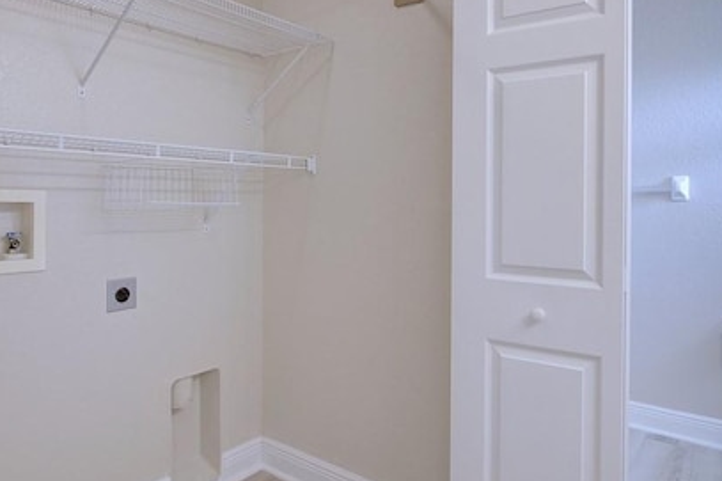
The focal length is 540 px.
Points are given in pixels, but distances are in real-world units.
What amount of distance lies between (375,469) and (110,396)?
103 cm

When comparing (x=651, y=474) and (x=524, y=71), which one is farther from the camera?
(x=651, y=474)

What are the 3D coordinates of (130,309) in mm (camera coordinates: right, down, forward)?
(-848, 252, 1920)

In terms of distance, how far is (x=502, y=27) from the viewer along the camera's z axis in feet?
5.17

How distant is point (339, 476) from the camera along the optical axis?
2216 millimetres

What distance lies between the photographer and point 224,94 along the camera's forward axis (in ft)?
7.24

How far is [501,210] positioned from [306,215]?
0.93 meters

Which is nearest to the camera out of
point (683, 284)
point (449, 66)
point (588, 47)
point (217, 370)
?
point (588, 47)

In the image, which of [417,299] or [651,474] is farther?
[651,474]

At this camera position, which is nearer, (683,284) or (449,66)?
(449,66)

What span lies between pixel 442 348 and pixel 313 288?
618 mm

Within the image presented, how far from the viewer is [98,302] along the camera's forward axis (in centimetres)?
182

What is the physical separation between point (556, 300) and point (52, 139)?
5.15 ft

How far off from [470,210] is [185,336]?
1230mm

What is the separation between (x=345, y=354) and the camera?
2.20 m

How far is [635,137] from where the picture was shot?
2942mm

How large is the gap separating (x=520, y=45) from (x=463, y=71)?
0.58 ft

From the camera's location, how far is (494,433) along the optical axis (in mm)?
1661

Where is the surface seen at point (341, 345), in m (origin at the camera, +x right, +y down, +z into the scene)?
(-0.09, 0.42, 2.21)

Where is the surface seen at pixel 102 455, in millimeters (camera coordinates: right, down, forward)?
(-908, 748, 1851)

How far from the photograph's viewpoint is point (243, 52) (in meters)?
2.27

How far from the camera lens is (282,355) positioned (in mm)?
2396

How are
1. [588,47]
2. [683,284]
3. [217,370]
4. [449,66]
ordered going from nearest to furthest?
[588,47] → [449,66] → [217,370] → [683,284]
